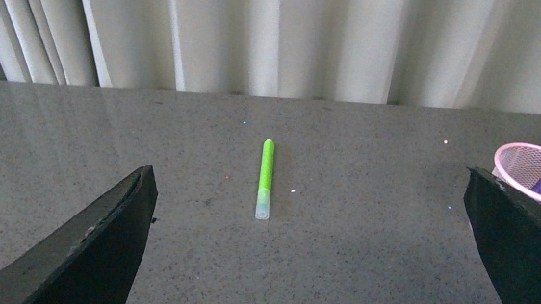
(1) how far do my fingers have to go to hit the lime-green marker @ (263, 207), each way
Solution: 1.9 cm to the left, 25.8 cm down, 24.6 cm forward
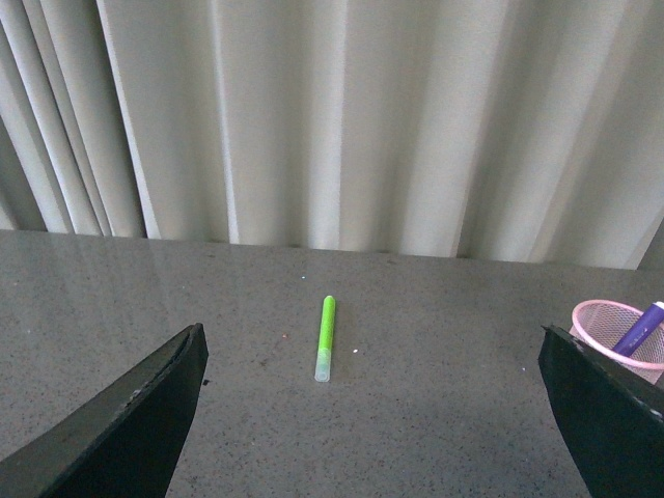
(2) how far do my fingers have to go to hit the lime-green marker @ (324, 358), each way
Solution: 1.7 cm to the left, 25.8 cm down, 26.2 cm forward
